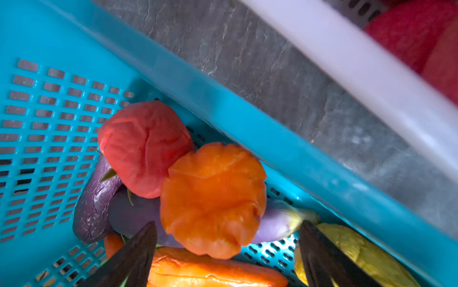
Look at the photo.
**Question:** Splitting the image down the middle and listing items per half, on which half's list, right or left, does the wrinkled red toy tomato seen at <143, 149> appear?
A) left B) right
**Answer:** A) left

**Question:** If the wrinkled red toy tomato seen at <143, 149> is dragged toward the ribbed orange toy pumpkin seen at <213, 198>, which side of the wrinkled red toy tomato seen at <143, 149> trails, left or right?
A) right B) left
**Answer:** B) left

